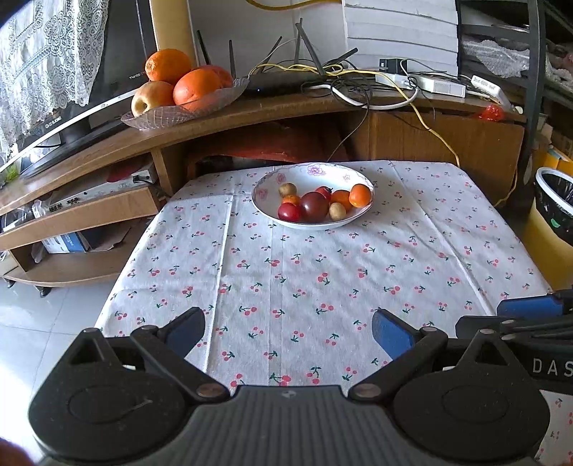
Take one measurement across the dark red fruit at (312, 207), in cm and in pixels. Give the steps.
True size ≈ 3.7 cm
Edge pixels: (301, 207), (328, 207)
Size in the image = 328 − 301 = 27 px
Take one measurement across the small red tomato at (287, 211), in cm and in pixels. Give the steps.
True size ≈ 3.1 cm
Edge pixels: (278, 209), (300, 214)
Size in the image = √((300 − 278)² + (214 − 209)²) = 23 px
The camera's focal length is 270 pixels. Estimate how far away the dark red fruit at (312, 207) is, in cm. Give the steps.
Distance = focal length × true size / size in the image = 270 × 3.7 / 27 = 37.0 cm
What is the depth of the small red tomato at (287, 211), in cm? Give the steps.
Distance = focal length × true size / size in the image = 270 × 3.1 / 23 = 36.4 cm
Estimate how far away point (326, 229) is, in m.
0.351
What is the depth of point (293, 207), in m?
0.354
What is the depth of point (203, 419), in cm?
4.8
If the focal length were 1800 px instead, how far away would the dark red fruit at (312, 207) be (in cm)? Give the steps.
Distance = focal length × true size / size in the image = 1800 × 3.7 / 27 = 246.7 cm
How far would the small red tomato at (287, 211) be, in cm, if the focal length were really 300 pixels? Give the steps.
Distance = focal length × true size / size in the image = 300 × 3.1 / 23 = 40.4 cm
